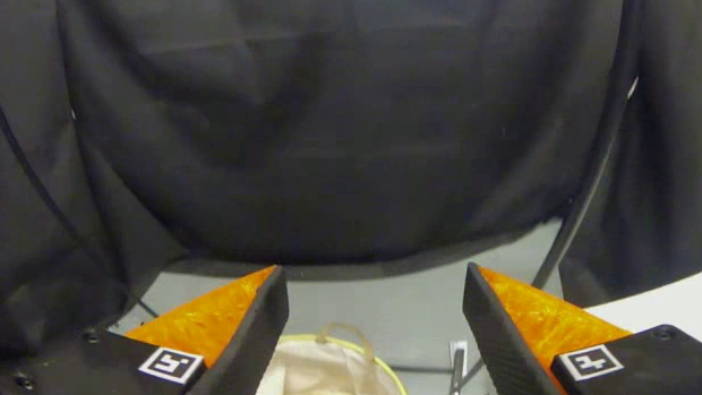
(1) The spot at pixel column 225, row 320 — depth? Answer in a sentence.
Solution: The spot at pixel column 225, row 320 sits about 0.104 m away.
(2) Has the spot at pixel column 349, row 26 got more than 0.4 m of space between it and the camera? Reply YES or NO.
Solution: YES.
(3) Depth of the spot at pixel column 181, row 50 from the viewer? Answer in a sentence.
Solution: Its depth is about 0.812 m.
(4) For this image, determine the depth of the spot at pixel column 505, row 27. Tell me briefly.
Solution: About 0.739 m from the camera.
